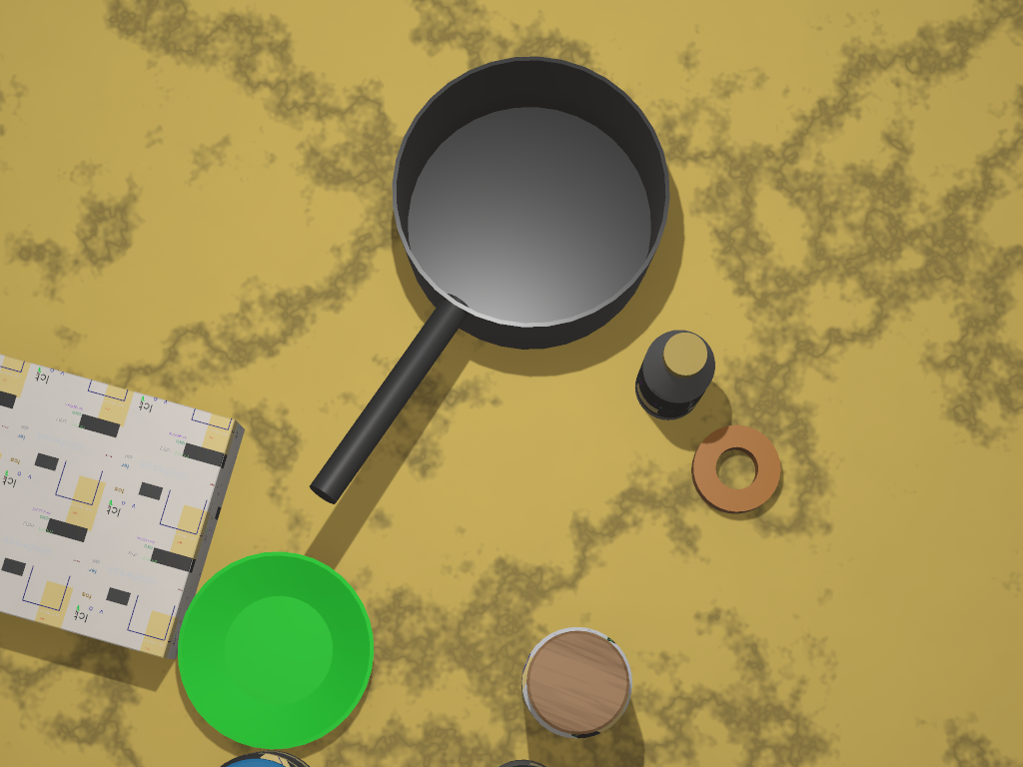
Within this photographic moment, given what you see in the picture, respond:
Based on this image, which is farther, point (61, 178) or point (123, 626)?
point (61, 178)

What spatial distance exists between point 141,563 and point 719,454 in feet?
1.43

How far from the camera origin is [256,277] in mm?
1598

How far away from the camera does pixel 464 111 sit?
1.58m

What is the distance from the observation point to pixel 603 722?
1.42 meters

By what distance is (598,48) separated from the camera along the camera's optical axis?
1.63 m

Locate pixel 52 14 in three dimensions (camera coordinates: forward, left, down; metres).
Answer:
(1.629, 0.361, -0.290)

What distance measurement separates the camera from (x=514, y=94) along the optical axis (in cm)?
158.1

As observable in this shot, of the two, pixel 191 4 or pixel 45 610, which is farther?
pixel 191 4

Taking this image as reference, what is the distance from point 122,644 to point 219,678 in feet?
0.28

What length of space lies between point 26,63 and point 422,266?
0.35 metres

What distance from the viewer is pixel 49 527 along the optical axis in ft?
4.95

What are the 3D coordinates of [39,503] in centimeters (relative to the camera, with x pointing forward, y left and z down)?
(151.2, 34.4, 8.8)

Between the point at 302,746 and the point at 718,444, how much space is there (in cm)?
38.5

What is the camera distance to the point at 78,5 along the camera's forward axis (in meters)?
1.63

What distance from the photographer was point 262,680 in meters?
1.55

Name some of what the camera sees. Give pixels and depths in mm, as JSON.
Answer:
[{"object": "jar", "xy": [576, 682], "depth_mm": 1425}, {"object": "plate", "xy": [276, 650], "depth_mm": 1552}]
